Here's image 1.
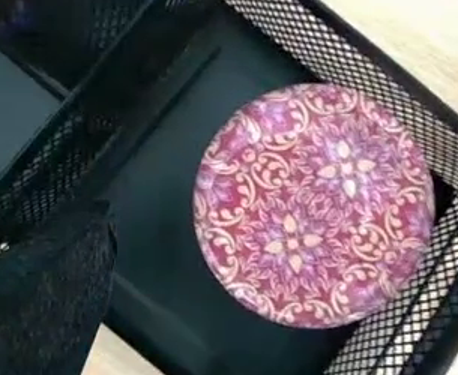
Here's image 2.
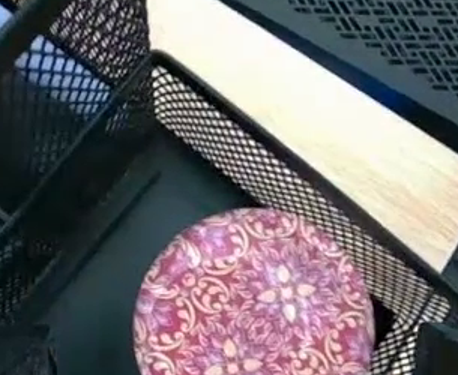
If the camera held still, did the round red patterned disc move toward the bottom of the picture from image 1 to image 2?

Yes.

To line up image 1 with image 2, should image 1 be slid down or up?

Down.

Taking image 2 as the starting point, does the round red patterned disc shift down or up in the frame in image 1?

Up.

